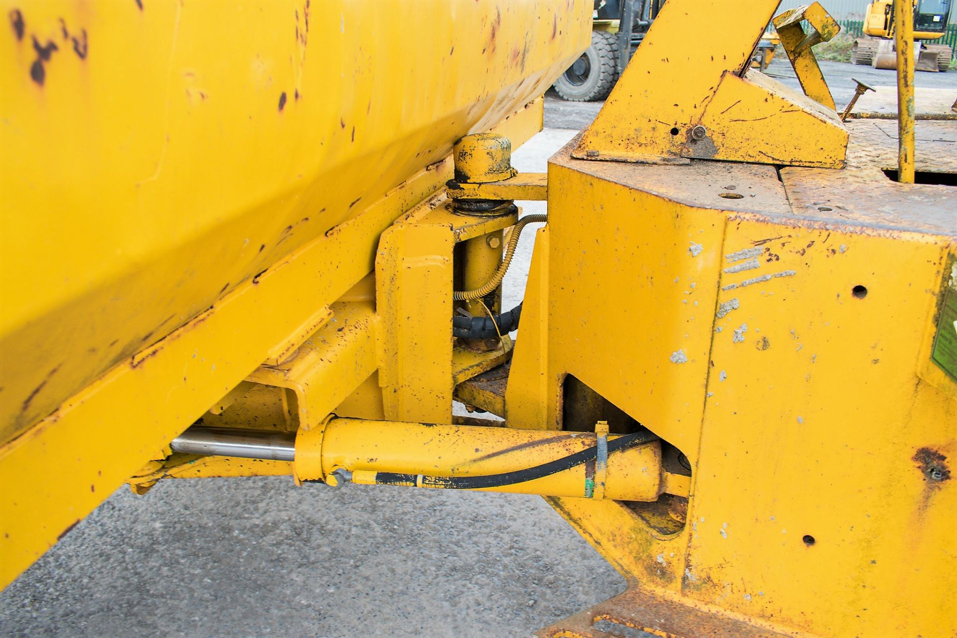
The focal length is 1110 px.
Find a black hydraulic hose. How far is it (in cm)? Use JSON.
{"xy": [517, 472], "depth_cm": 145.7}
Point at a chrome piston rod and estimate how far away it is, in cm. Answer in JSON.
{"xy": [237, 443], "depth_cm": 148.6}
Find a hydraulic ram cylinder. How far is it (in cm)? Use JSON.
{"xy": [483, 458], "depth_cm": 147.6}
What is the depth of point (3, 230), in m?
0.854
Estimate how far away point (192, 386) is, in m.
1.183
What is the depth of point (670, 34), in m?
1.484
